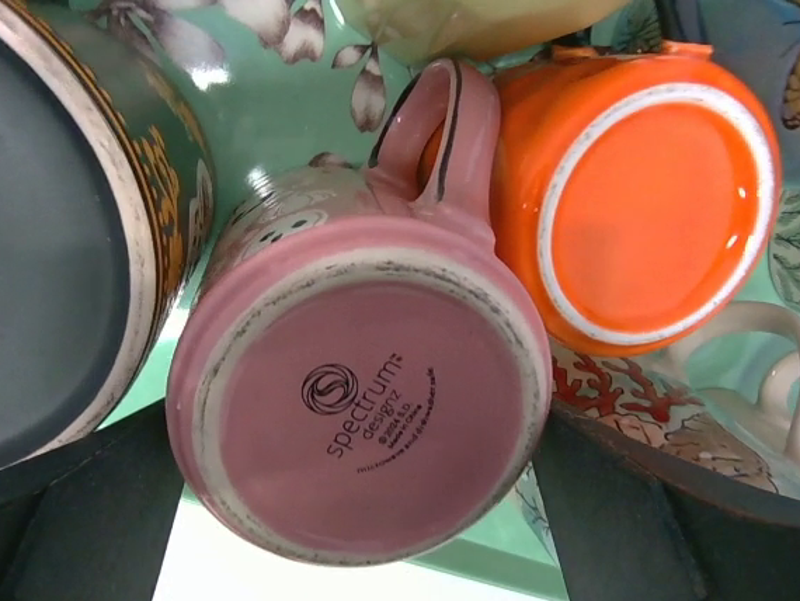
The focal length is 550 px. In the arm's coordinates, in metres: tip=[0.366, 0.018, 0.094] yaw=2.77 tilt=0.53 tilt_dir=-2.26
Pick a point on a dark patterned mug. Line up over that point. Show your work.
Dark patterned mug: pixel (24, 239)
Where the gripper would land: (361, 404)
Gap right in the picture ≈ -0.064 m
Gap up in the picture ≈ 0.052 m
Picture right, in the arm's axes = (cos(yaw), sin(yaw)) = (cos(2.77), sin(2.77)) = (-0.932, 0.363)
Picture up, in the arm's axes = (-sin(yaw), cos(yaw)) = (-0.363, -0.932)
Move = gap right × picture right + gap up × picture up = -0.064 × (-0.932, 0.363) + 0.052 × (-0.363, -0.932) = (0.041, -0.072) m
New position = tip + move = (0.366, 0.018) + (0.041, -0.072) = (0.407, -0.054) m
Length of the move = √(0.041² + (-0.072)²) = 0.083 m
Lined up before the move (within 0.02 m)? 0.083 ≥ 0.02, so no
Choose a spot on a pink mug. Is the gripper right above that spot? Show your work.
Pink mug: pixel (362, 400)
Where the gripper would land: (361, 404)
Gap right in the picture ≈ -0.005 m
Gap up in the picture ≈ 0.017 m
Picture right, in the arm's axes = (cos(yaw), sin(yaw)) = (cos(2.77), sin(2.77)) = (-0.932, 0.363)
Picture up, in the arm's axes = (-sin(yaw), cos(yaw)) = (-0.363, -0.932)
Move = gap right × picture right + gap up × picture up = -0.005 × (-0.932, 0.363) + 0.017 × (-0.363, -0.932) = (-0.002, -0.018) m
New position = tip + move = (0.366, 0.018) + (-0.002, -0.018) = (0.364, 0.000) m
Length of the move = √((-0.002)² + (-0.018)²) = 0.018 m
Lined up (within 0.02 m)? 0.018 < 0.02, so yes
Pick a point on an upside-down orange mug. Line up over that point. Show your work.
Upside-down orange mug: pixel (656, 184)
Where the gripper would land: (361, 404)
Gap right in the picture ≈ 0.078 m
Gap up in the picture ≈ 0.057 m
Picture right, in the arm's axes = (cos(yaw), sin(yaw)) = (cos(2.77), sin(2.77)) = (-0.932, 0.363)
Picture up, in the arm's axes = (-sin(yaw), cos(yaw)) = (-0.363, -0.932)
Move = gap right × picture right + gap up × picture up = 0.078 × (-0.932, 0.363) + 0.057 × (-0.363, -0.932) = (-0.093, -0.025) m
New position = tip + move = (0.366, 0.018) + (-0.093, -0.025) = (0.273, -0.007) m
Length of the move = √((-0.093)² + (-0.025)²) = 0.096 m
Lined up before the move (within 0.02 m)? 0.096 ≥ 0.02, so no
